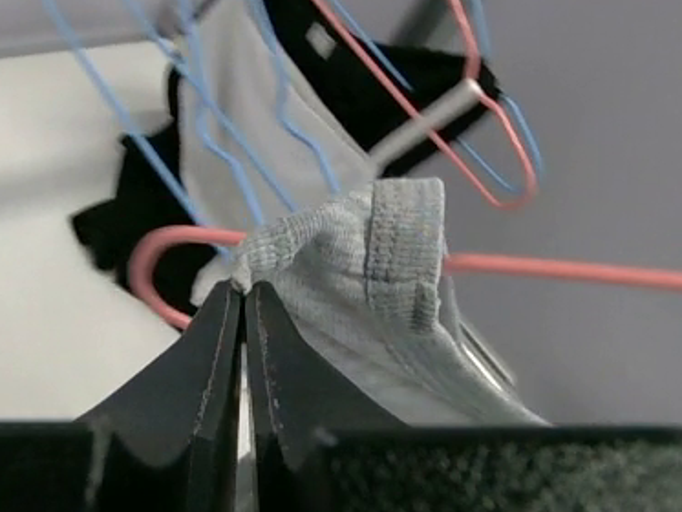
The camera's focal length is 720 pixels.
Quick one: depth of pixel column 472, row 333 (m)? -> 0.789 meters
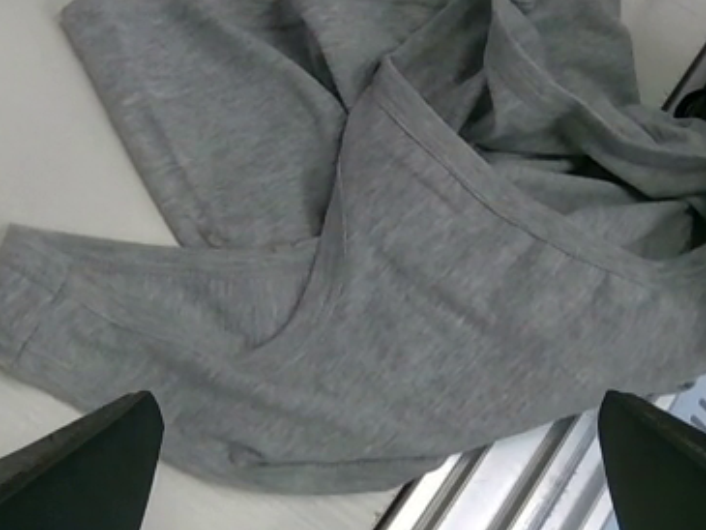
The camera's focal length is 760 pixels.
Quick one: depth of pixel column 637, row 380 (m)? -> 0.326 meters
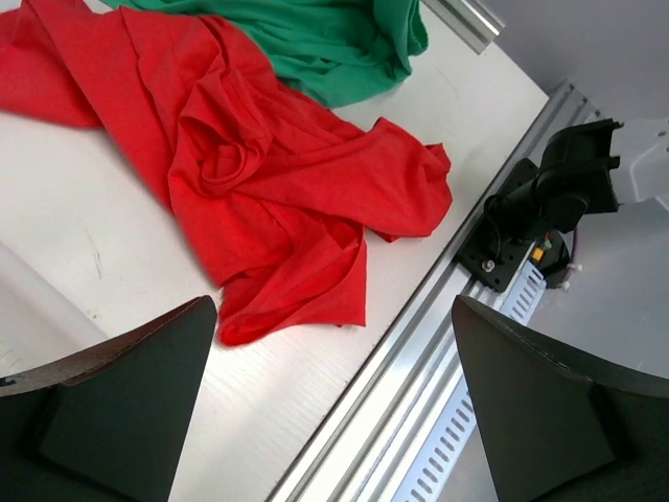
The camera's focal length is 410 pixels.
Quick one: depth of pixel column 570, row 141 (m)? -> 0.400 meters
